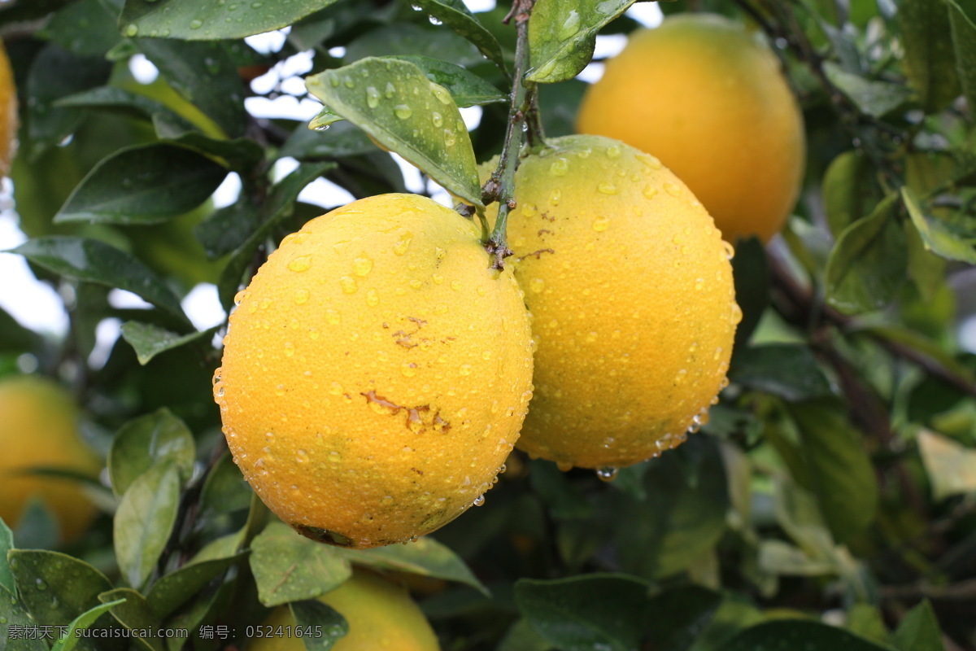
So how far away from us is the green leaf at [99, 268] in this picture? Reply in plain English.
Somewhere near 40.6 centimetres.

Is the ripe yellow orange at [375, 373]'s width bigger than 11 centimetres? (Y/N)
N

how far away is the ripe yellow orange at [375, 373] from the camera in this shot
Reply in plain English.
I'd estimate 30.1 centimetres.

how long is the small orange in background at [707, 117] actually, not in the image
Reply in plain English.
About 8.0 centimetres, I think.

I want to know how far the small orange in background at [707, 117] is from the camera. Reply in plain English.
That's 44.8 centimetres.

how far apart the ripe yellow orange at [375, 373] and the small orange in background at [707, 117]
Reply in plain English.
Close to 19.6 centimetres.

